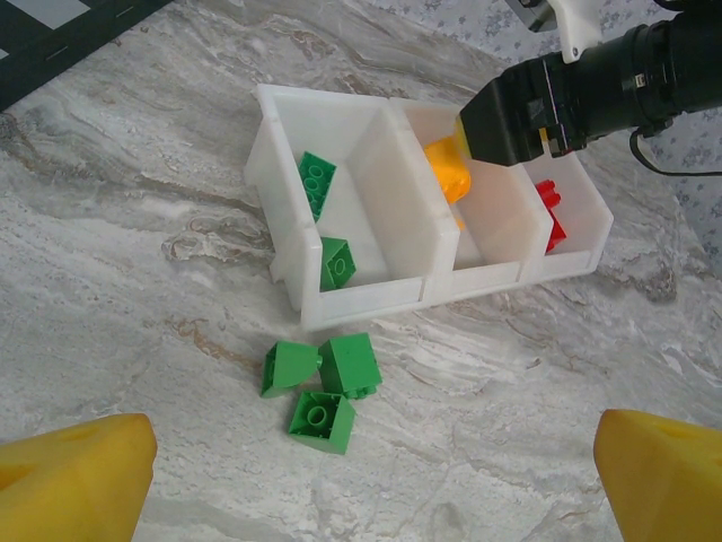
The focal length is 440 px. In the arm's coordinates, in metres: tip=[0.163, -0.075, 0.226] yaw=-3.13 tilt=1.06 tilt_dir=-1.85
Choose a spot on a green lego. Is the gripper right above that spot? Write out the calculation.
Green lego: pixel (322, 422)
Spot straight below the gripper: (210, 502)
Error right in the image ~ 0.060 m
Error up in the image ~ 0.047 m
Image right, in the arm's axes = (cos(yaw), sin(yaw)) = (cos(-3.13), sin(-3.13)) = (-1.000, -0.012)
Image up, in the arm's axes = (-sin(yaw), cos(yaw)) = (0.012, -1.000)
Move = error right * image right + error up * image up = 0.060 * (-1.000, -0.012) + 0.047 * (0.012, -1.000) = (-0.059, -0.048) m
New position = tip + move = (0.163, -0.075) + (-0.059, -0.048) = (0.104, -0.123) m
Distance to move = sqrt((-0.059)**2 + (-0.048)**2) = 0.076 m
Lined up (within 0.02 m)? 0.076 >= 0.02, so no
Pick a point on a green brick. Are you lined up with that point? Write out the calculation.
Green brick: pixel (291, 361)
Spot straight below the gripper: (210, 502)
Error right in the image ~ 0.033 m
Error up in the image ~ 0.082 m
Image right, in the arm's axes = (cos(yaw), sin(yaw)) = (cos(-3.13), sin(-3.13)) = (-1.000, -0.012)
Image up, in the arm's axes = (-sin(yaw), cos(yaw)) = (0.012, -1.000)
Move = error right * image right + error up * image up = 0.033 * (-1.000, -0.012) + 0.082 * (0.012, -1.000) = (-0.032, -0.082) m
New position = tip + move = (0.163, -0.075) + (-0.032, -0.082) = (0.131, -0.157) m
Distance to move = sqrt((-0.032)**2 + (-0.082)**2) = 0.088 m
Lined up (within 0.02 m)? 0.088 >= 0.02, so no
